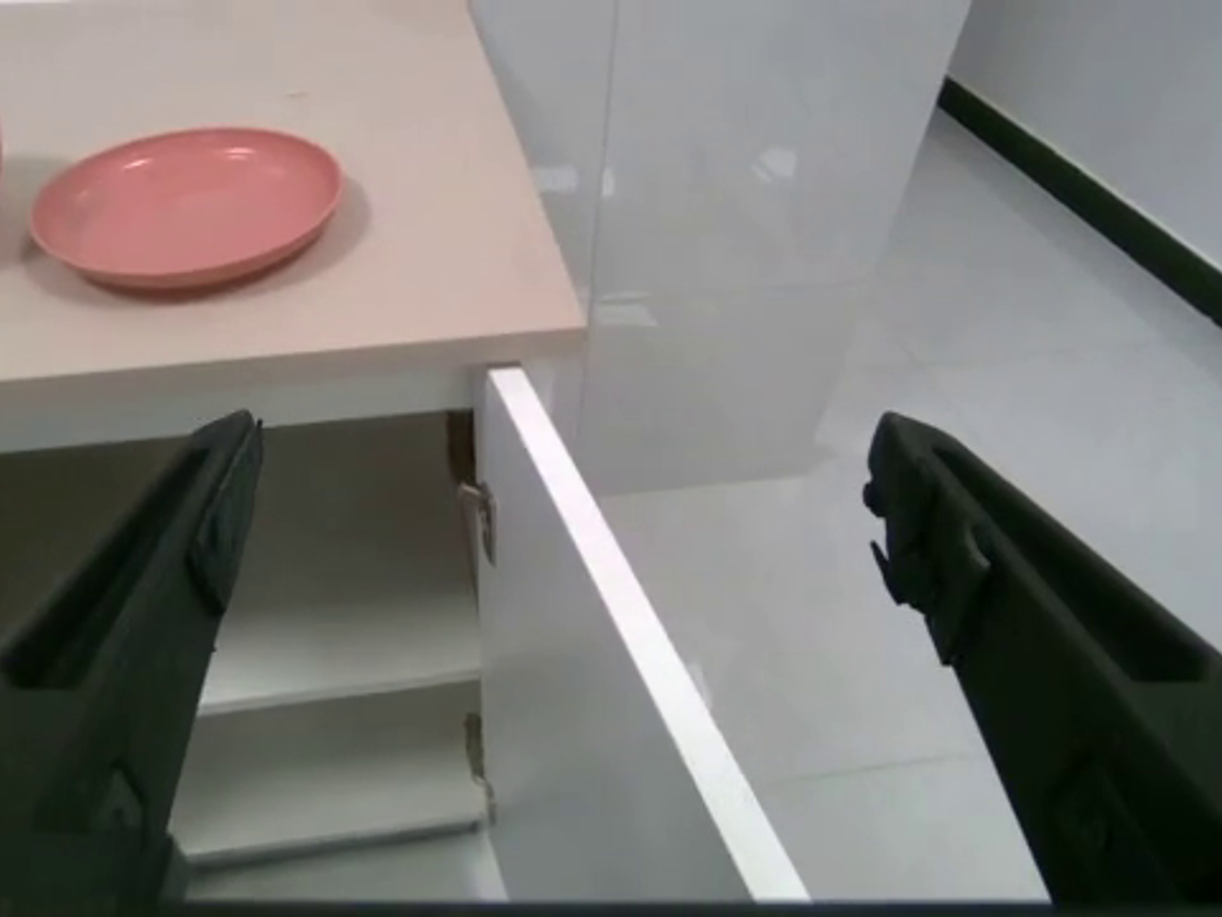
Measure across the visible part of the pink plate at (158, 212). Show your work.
True size ≈ 16.3 cm
Endpoints: (32, 231), (339, 187)
Size in pixels = √((339 - 32)² + (231 - 187)²) = 310 px
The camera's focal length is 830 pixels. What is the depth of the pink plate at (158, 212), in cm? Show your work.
Distance = focal length · true size / size in pixels = 830 · 16.3 / 310 = 43.6 cm
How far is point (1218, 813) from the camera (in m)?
0.063
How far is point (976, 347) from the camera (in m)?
1.573
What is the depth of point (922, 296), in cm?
166.2
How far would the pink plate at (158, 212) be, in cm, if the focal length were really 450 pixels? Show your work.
Distance = focal length · true size / size in pixels = 450 · 16.3 / 310 = 23.7 cm
